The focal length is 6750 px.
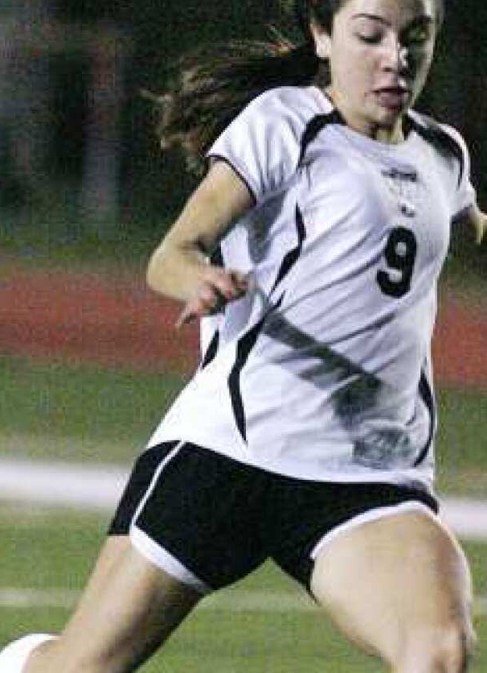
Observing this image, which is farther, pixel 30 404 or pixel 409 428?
pixel 30 404

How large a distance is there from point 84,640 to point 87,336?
50137mm

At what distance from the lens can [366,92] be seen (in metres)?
13.7

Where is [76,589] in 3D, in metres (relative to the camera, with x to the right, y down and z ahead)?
(-0.70, 1.07, 28.47)

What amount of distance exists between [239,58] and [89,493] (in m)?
21.8

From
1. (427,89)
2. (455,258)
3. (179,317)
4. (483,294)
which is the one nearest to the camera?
(179,317)

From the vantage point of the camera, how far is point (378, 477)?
44.9 feet

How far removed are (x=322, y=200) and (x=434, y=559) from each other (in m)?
0.80

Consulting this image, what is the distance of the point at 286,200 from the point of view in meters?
13.6

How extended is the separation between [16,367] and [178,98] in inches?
1606

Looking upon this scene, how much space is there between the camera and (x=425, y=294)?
13.9m

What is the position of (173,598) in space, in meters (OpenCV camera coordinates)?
(-0.14, 0.53, 13.79)

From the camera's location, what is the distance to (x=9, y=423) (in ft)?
146

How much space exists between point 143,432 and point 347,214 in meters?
30.0

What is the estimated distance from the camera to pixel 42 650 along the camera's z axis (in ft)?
47.4

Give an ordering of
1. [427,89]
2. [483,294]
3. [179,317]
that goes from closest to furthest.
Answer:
1. [179,317]
2. [427,89]
3. [483,294]

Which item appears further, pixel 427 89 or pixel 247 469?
pixel 427 89

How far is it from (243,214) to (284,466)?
0.53 m

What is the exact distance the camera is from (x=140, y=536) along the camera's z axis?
13793 mm

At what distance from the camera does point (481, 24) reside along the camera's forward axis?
67.7 metres

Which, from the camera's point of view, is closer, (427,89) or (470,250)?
(470,250)

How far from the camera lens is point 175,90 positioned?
14.5 m

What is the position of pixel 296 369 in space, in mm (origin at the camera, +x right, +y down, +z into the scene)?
(108, 66, 13649)
